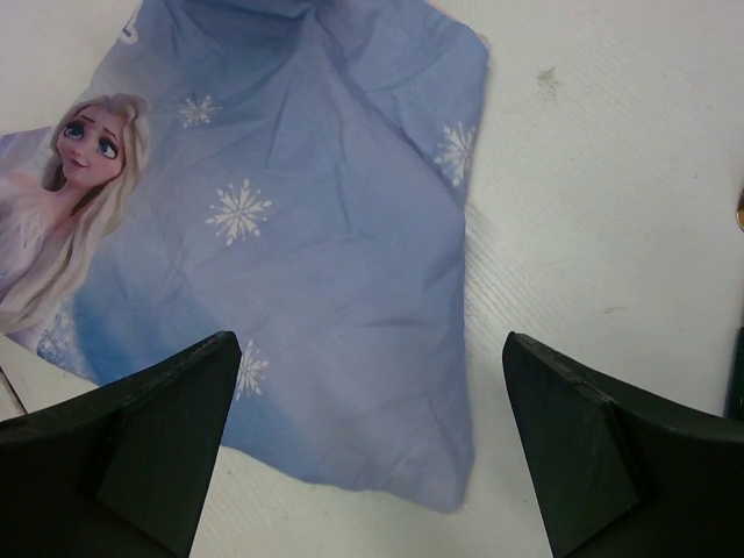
Report the distance the blue snowflake cloth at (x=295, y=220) lies ahead of the fingertips along the gripper's heading.
A. 102 mm B. 153 mm
-> B.
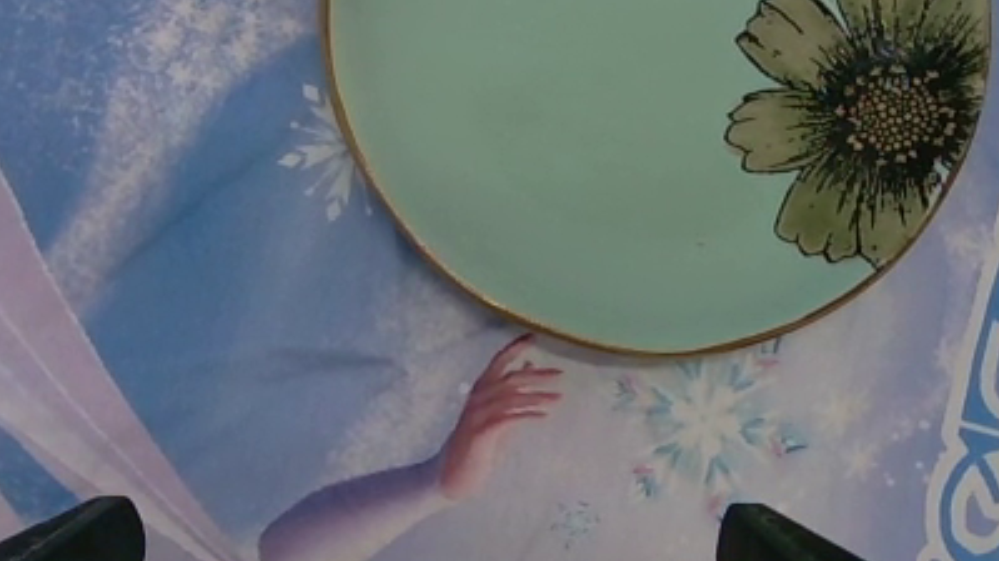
Report the distance the plate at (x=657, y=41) lies ahead of the fingertips along the gripper's heading.
A. 549 mm B. 190 mm C. 323 mm D. 932 mm
-> B.
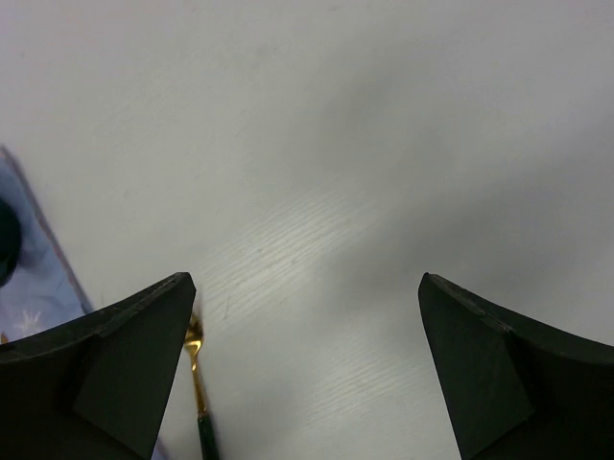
Report the distance the gold fork at (x=193, y=344) lies ahead of the fingertips along the gripper's heading.
A. 81 mm B. 51 mm C. 32 mm
-> B.
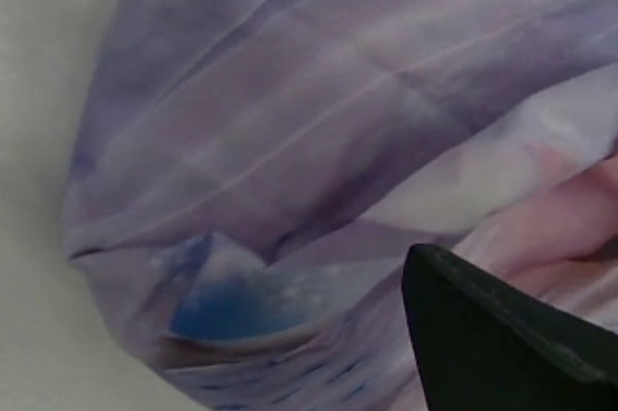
Report the distance the cloth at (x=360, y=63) lies ahead of the fingertips along the gripper's heading.
A. 581 mm B. 280 mm C. 65 mm D. 135 mm
-> C.
